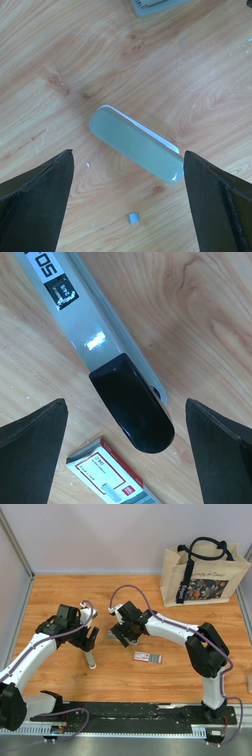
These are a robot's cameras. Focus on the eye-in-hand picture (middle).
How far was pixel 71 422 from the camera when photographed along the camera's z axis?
0.646 ft

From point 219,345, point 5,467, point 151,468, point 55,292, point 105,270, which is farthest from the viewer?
point 151,468

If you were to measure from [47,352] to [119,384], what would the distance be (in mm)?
79

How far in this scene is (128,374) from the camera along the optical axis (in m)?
0.12

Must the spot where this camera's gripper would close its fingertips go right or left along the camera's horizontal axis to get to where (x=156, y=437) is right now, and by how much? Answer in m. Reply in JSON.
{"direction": "right", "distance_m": 0.023}

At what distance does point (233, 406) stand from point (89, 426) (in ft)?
0.42

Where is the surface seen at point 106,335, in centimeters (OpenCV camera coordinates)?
(-1.1, -2.3, 12.3)

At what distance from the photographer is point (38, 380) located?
182 millimetres

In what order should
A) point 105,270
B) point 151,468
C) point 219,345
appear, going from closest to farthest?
point 105,270 < point 219,345 < point 151,468

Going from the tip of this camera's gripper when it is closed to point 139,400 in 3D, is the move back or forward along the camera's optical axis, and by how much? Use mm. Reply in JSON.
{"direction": "back", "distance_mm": 24}

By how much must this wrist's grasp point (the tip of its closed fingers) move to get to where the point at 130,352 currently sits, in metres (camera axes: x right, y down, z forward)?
(0.009, -0.036, 0.018)

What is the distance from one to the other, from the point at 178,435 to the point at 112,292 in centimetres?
13.4

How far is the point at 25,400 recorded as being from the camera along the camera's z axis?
18.8cm

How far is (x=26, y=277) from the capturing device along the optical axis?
6.04 inches

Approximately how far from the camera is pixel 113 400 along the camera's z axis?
0.415ft

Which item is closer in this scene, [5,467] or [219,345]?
[5,467]

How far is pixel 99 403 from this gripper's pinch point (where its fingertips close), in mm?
45

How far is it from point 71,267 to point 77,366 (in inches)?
3.08

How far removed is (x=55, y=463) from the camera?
12.6cm

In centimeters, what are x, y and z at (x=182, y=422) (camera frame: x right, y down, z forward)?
(5.0, 3.9, 20.1)

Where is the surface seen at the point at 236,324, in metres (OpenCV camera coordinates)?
(0.084, -0.041, 0.170)

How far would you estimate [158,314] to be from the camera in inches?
6.51

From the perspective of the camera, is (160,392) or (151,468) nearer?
(160,392)

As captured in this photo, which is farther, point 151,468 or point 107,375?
point 151,468

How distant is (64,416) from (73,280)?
0.08 metres

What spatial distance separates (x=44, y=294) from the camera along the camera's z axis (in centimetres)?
12.1
